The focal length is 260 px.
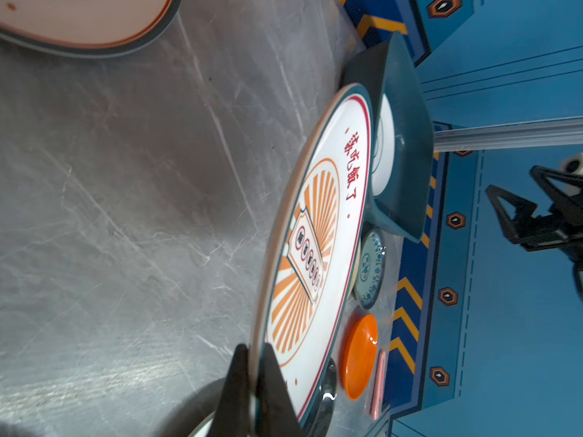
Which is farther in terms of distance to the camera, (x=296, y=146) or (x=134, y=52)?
(x=296, y=146)

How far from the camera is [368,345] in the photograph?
0.589m

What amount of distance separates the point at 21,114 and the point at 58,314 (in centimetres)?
11.2

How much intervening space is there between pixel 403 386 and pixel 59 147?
3.095 ft

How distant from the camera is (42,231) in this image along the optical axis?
0.134 m

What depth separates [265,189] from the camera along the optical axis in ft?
0.963

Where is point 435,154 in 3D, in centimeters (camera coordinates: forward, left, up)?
(86.2, -42.9, 18.5)

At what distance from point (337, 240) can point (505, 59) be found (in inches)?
22.23

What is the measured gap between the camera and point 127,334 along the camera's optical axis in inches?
7.13

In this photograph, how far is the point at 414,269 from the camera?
2.763ft

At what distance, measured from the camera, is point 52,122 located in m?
0.133

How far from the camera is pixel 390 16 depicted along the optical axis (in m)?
0.459

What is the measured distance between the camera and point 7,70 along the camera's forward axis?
11.6 centimetres

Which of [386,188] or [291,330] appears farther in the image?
[386,188]

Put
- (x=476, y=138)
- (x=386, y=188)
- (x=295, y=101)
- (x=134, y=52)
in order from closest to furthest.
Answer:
(x=134, y=52)
(x=295, y=101)
(x=386, y=188)
(x=476, y=138)

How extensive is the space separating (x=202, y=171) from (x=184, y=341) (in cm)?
14.1

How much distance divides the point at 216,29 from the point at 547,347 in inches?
35.03

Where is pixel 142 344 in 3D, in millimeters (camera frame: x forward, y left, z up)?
(191, 116, -91)

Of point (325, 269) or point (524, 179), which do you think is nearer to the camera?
point (325, 269)

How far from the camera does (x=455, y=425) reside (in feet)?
2.437

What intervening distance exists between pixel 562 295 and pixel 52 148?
0.939 meters

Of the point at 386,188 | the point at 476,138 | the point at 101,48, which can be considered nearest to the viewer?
the point at 101,48

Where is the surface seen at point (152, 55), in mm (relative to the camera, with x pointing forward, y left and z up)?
(177, 104, 113)
